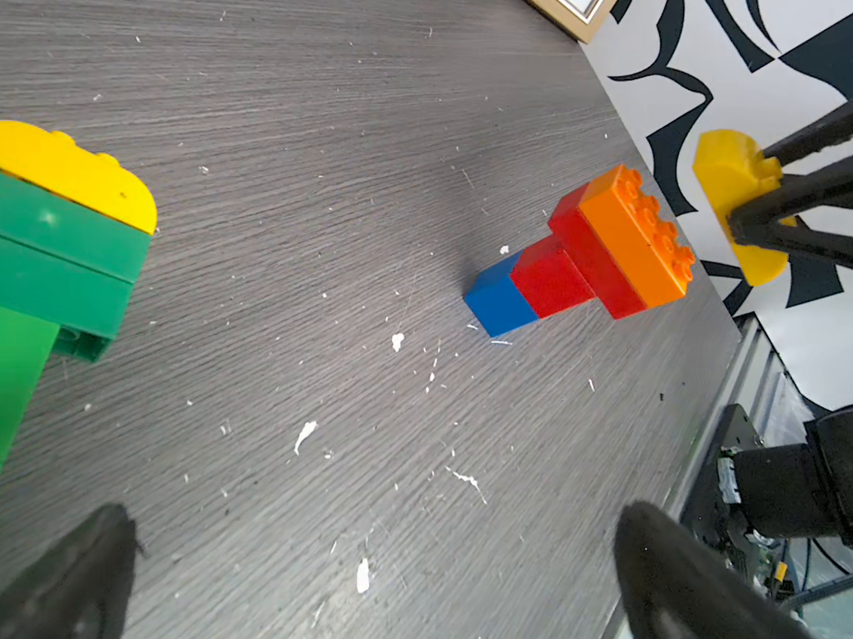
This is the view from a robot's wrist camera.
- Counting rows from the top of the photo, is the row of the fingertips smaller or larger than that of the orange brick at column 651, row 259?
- The row number is larger for the fingertips.
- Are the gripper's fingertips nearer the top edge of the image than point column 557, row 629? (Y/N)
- Y.
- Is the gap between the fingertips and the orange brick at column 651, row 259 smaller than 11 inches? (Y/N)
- Y
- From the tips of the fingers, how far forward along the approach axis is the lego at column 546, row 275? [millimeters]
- 183 millimeters more.
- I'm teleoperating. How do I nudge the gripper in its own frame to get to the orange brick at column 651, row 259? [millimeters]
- Move the gripper 139 millimeters right, 27 millimeters down and 155 millimeters forward.
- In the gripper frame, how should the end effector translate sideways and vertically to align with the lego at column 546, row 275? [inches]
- The in-plane displacement from the gripper axis to the lego at column 546, row 275 amounts to 3.9 inches right and 2.0 inches down.
